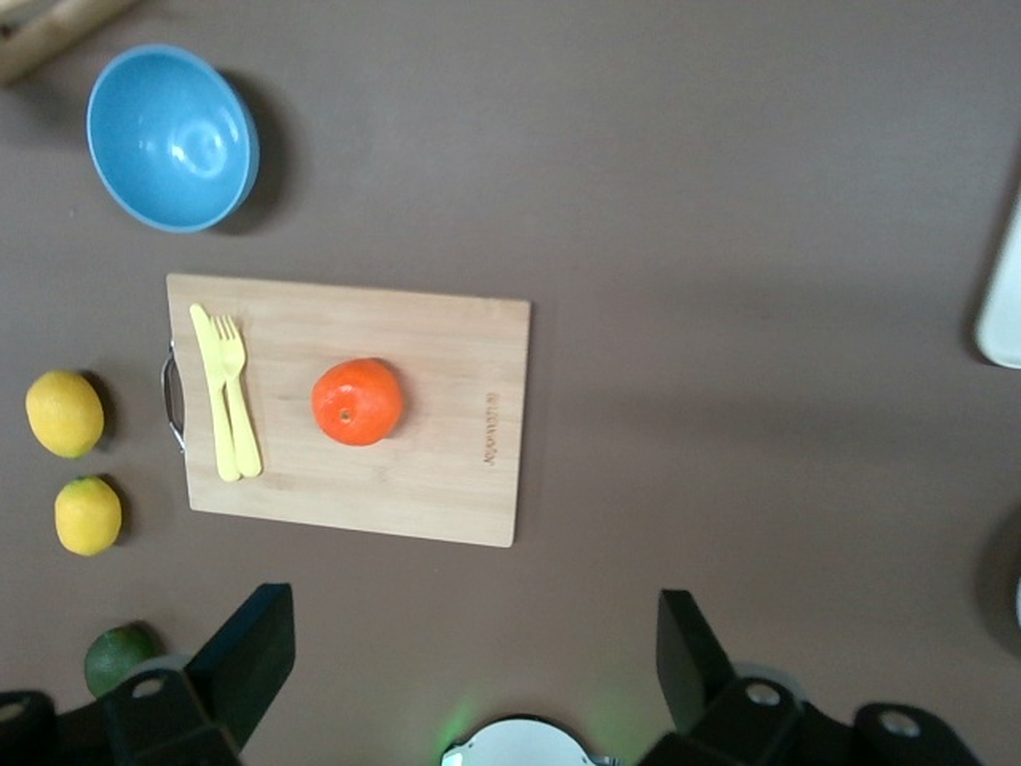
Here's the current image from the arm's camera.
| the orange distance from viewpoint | 51.3 centimeters |
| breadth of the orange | 7.5 centimeters |
